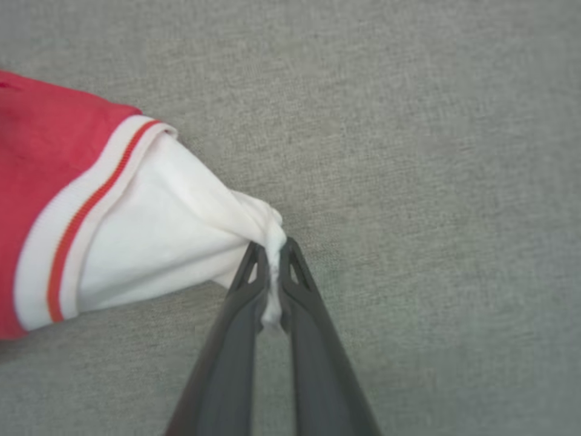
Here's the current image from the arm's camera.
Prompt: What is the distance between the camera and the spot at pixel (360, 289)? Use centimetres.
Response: 12.1 cm

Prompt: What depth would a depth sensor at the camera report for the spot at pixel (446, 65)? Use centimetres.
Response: 12.8 cm

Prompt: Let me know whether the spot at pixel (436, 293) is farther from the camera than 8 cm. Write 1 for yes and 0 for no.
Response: 1

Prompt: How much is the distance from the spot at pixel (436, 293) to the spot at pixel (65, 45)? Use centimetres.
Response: 19.1 cm

